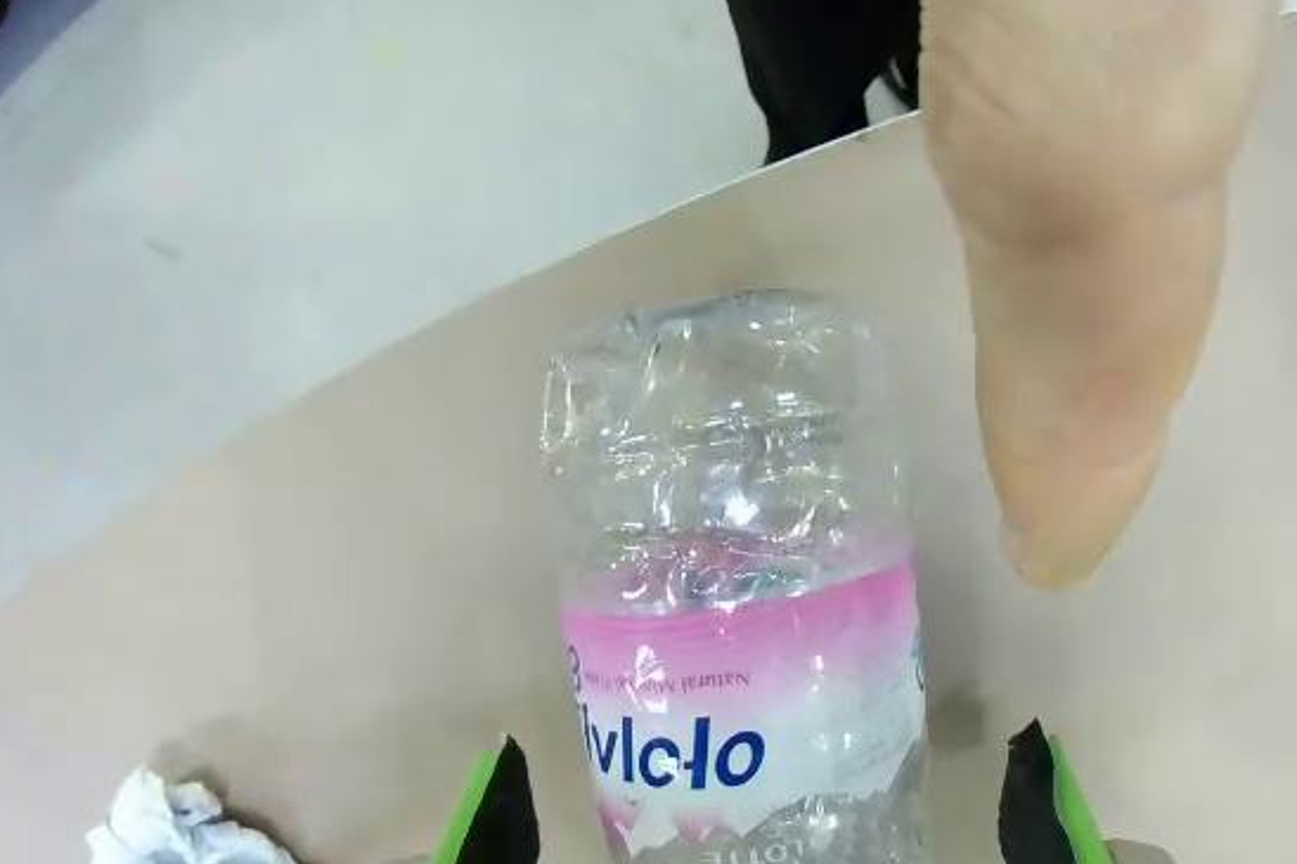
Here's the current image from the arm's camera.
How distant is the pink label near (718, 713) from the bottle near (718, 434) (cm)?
~3.3 cm

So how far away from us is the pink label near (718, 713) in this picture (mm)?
~100 mm

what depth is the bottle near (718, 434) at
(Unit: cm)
~10.0 cm

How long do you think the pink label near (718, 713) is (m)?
~0.046 m

